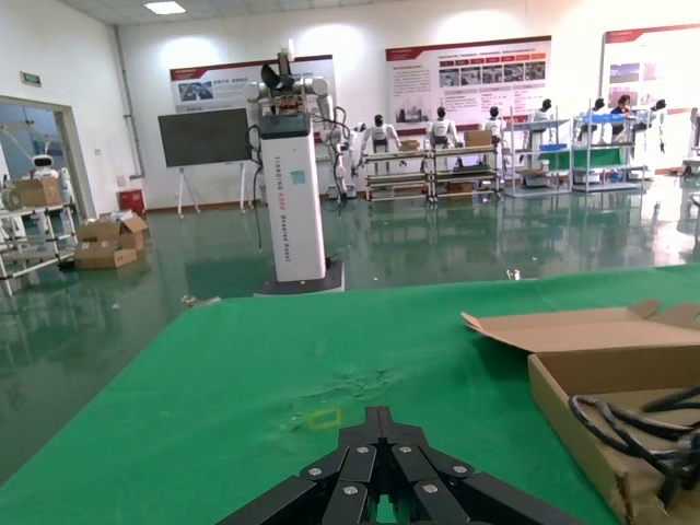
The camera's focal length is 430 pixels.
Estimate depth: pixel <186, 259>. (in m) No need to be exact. Roughly 4.4 m.
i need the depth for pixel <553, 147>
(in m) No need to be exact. 5.8 m.
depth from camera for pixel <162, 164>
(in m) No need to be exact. The camera is 7.0 m from pixel <162, 164>.
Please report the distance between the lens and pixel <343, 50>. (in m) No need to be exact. Close to 6.5 m.
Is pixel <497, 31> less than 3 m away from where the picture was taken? no
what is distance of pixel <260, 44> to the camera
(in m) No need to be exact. Looks like 6.5 m.
